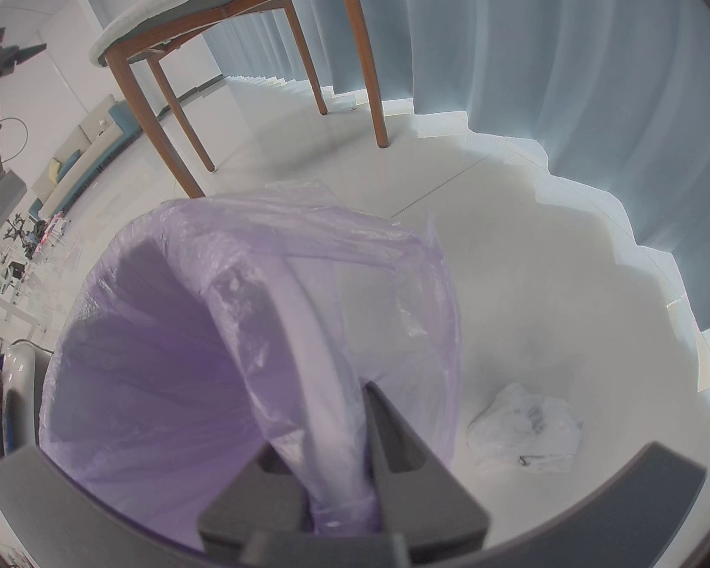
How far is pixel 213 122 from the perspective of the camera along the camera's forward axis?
0.947 m

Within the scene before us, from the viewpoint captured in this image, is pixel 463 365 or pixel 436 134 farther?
pixel 436 134

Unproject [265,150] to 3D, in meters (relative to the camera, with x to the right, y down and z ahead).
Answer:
(-0.280, -0.417, 0.606)

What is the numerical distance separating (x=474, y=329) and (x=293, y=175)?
20.06 inches

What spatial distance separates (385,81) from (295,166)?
0.397m

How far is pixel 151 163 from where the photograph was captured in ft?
2.949

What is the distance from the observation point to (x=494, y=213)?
351 mm

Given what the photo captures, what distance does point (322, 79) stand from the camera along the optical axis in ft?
2.239

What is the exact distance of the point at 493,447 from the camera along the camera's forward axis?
172mm

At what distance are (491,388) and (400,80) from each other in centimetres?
78.1

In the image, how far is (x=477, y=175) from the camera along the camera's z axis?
0.399 meters

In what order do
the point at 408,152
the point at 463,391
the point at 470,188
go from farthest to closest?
the point at 408,152 > the point at 470,188 > the point at 463,391

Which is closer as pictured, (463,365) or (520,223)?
(463,365)

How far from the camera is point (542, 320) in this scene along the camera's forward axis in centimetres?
25.9

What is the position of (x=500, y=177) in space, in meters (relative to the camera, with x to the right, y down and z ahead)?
(0.301, -0.214, 0.387)

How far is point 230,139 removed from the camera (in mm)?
730

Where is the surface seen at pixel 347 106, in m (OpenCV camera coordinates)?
(-0.022, -0.614, 0.649)

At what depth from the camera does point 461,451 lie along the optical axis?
214 mm

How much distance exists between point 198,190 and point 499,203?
22.19 inches

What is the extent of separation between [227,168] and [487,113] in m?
0.740

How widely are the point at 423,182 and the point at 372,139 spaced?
0.220 m

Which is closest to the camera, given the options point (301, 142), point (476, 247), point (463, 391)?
point (463, 391)

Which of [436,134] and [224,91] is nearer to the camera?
[436,134]
